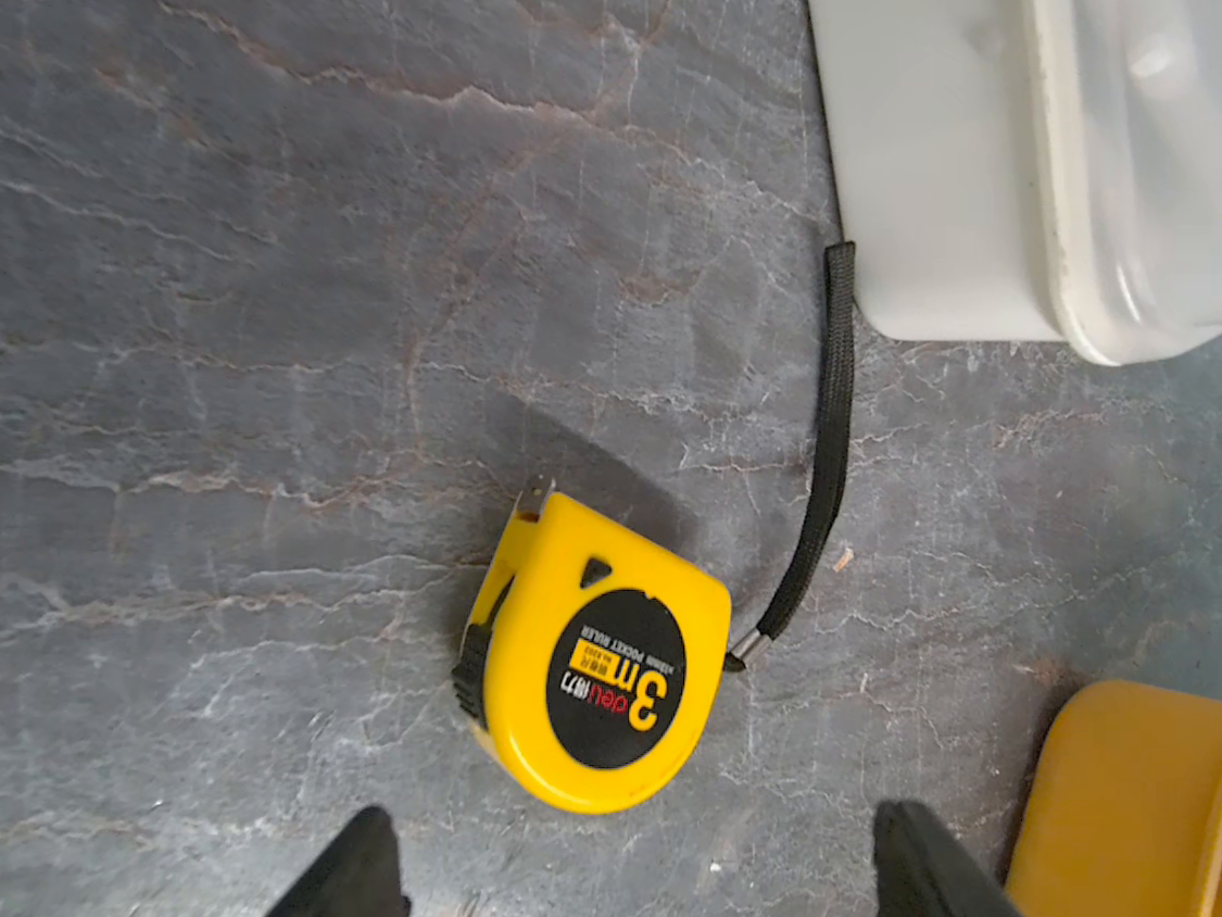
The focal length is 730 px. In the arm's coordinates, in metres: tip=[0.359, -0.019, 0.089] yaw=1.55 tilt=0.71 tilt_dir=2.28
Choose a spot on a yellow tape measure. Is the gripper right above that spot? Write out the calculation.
Yellow tape measure: pixel (587, 675)
Spot straight below the gripper: (484, 721)
Error right in the picture ≈ 0.021 m
Error up in the picture ≈ 0.005 m
Picture right, in the arm's axes = (cos(yaw), sin(yaw)) = (cos(1.55), sin(1.55)) = (0.021, 1.000)
Picture up, in the arm's axes = (-sin(yaw), cos(yaw)) = (-1.000, 0.021)
Move = error right × picture right + error up × picture up = 0.021 × (0.021, 1.000) + 0.005 × (-1.000, 0.021) = (-0.005, 0.021) m
Goal = tip + move = (0.359, -0.019) + (-0.005, 0.021) = (0.354, 0.002) m
Length of the move = √((-0.005)² + 0.021²) = 0.022 m
Lined up (within 0.02 m)? 0.022 ≥ 0.02, so no
